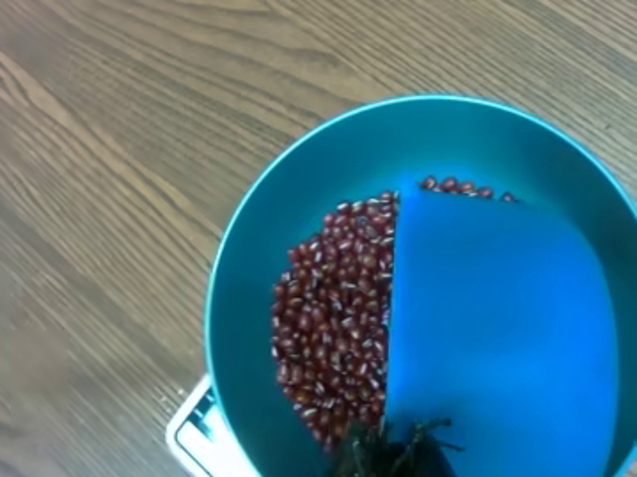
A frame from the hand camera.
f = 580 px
(1) If you measured straight from the surface at (187, 458) to the surface at (125, 201) with a ruler, what would you get in millimetres? Format: JSON
Solution: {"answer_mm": 152}
(2) Please compare the surface at (125, 201) and the surface at (187, 458) and say which is nearer to the camera. Format: JSON
Solution: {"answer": "surface at (187, 458)"}
(3) Which is farther out, the surface at (545, 107) or the surface at (283, 445)? Format: JSON
Solution: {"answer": "surface at (545, 107)"}
(4) Determine whether the surface at (357, 158) or the surface at (611, 78) is closer to the camera. Format: JSON
Solution: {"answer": "surface at (357, 158)"}
(5) Camera distance of the surface at (421, 29) in millimetres? Format: JSON
Solution: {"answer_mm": 326}
(6) how far apart the surface at (545, 107) and the surface at (283, 445)
Give it in millimetres. Format: JSON
Solution: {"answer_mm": 217}
(7) Any idea how far the surface at (421, 29) is from the surface at (357, 158) in millimetres? Format: JSON
Solution: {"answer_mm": 125}
